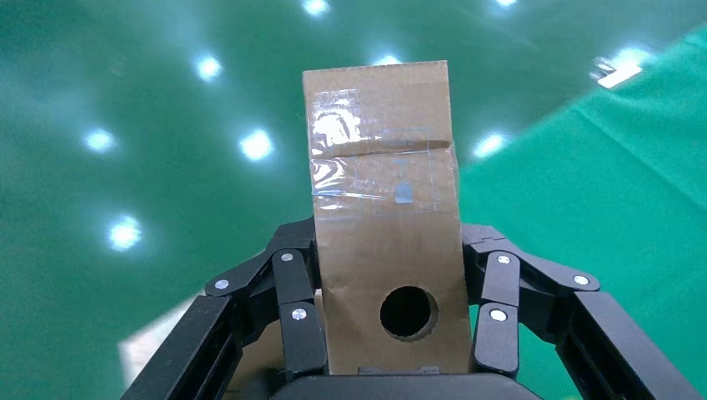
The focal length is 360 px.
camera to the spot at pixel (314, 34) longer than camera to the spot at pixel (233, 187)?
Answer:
yep
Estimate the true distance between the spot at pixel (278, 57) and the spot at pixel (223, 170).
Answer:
25.8 cm
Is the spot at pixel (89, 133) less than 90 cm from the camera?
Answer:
yep
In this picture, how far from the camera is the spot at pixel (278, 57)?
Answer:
It's roughly 71.8 cm from the lens.
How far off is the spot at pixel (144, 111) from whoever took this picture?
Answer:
70.4 cm, roughly.
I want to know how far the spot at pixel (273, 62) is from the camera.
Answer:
Roughly 71.5 cm.
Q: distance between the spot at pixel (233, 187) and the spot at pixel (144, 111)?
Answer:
My estimate is 26.6 cm.
